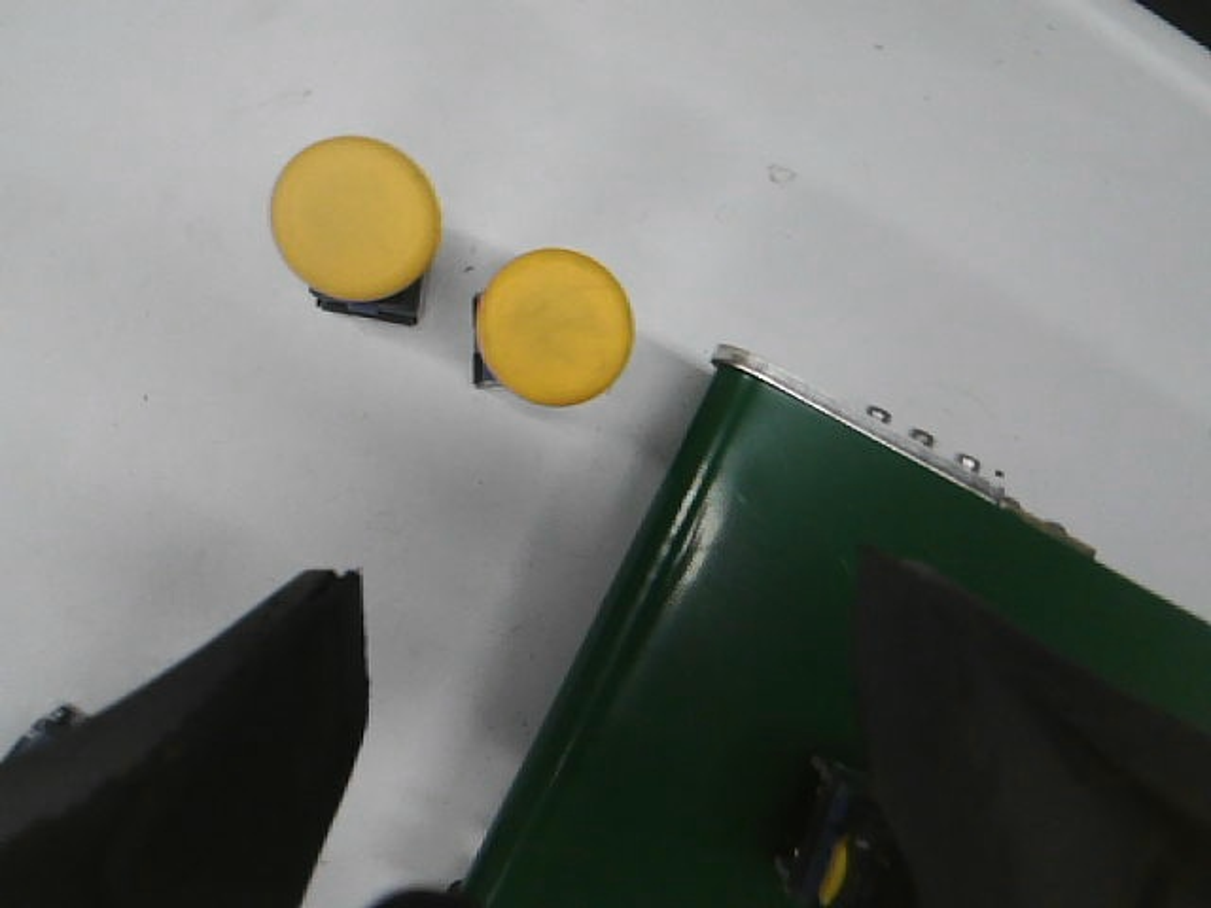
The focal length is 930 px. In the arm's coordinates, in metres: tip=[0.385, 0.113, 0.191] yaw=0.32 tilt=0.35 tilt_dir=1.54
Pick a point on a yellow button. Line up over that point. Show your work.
Yellow button: at (354, 209)
Where the gripper would land: (520, 501)
Error right in the picture ≈ -0.044 m
Error up in the picture ≈ 0.077 m
Picture right, in the arm's axes = (cos(yaw), sin(yaw)) = (cos(0.32), sin(0.32)) = (0.949, 0.315)
Picture up, in the arm's axes = (-sin(yaw), cos(yaw)) = (-0.315, 0.949)
Move = error right × picture right + error up × picture up = -0.044 × (0.949, 0.315) + 0.077 × (-0.315, 0.949) = (-0.066, 0.059) m
Target = tip + move = (0.385, 0.113) + (-0.066, 0.059) = (0.319, 0.172) m
Length of the move = √((-0.066)² + 0.059²) = 0.089 m
Lined up before the move (within 0.02 m)? 0.089 ≥ 0.02, so no
